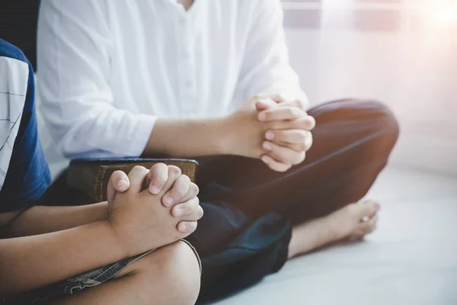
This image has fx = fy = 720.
Query: Tell me how far into the scene the brown leather book at pixel [104, 168] sits, measured from the camera.
Result: 108.3 cm
Query: Farther one, pixel [244, 92] or pixel [73, 101]?
Result: pixel [244, 92]
Query: The brown leather book at pixel [104, 168] to pixel [70, 191], how far?
Result: 11.5 cm
Query: is pixel [70, 191] closer than 70 cm to the camera
Return a boolean.
Result: false
